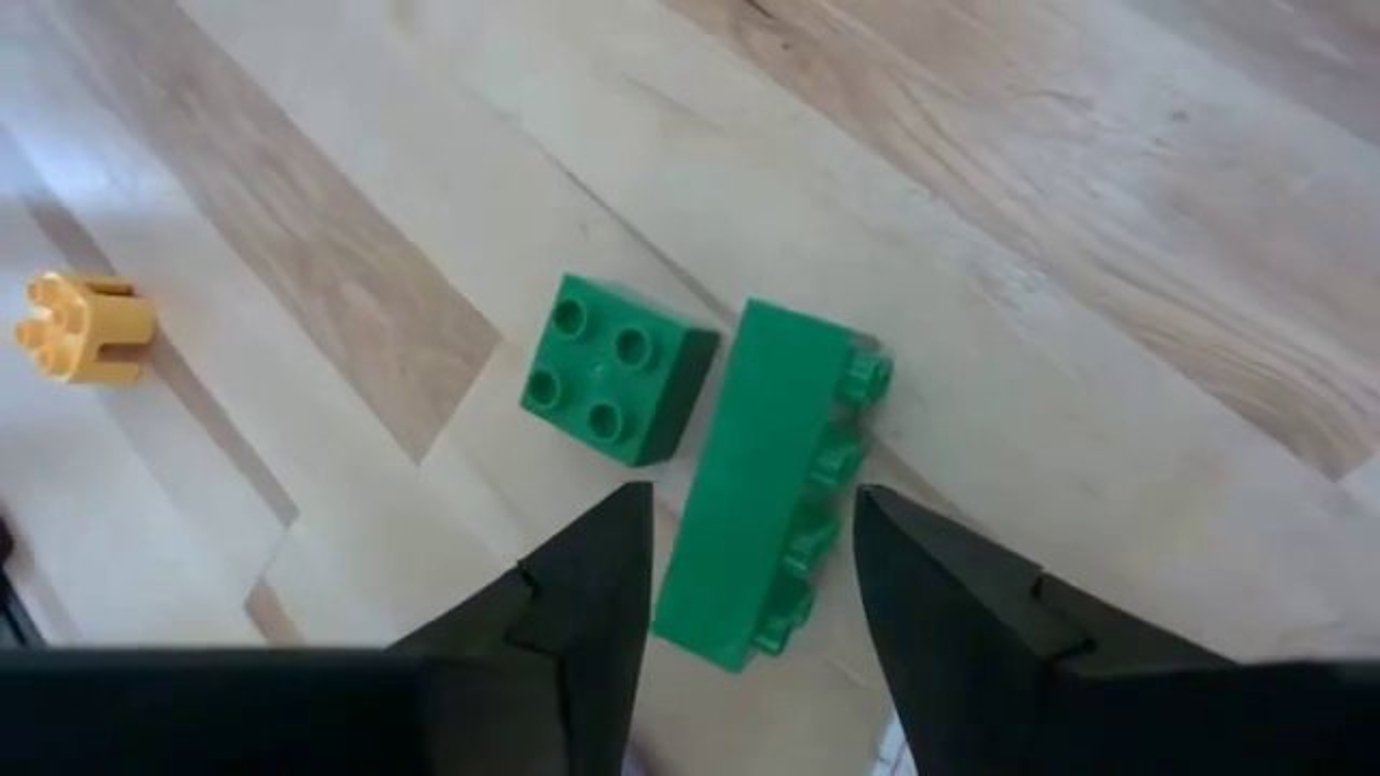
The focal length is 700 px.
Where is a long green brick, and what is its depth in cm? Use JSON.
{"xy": [768, 518], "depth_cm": 12.1}
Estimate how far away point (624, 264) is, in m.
0.165
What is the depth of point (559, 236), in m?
0.172
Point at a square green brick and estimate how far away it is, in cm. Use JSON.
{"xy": [615, 371], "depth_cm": 14.5}
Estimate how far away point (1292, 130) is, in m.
0.114
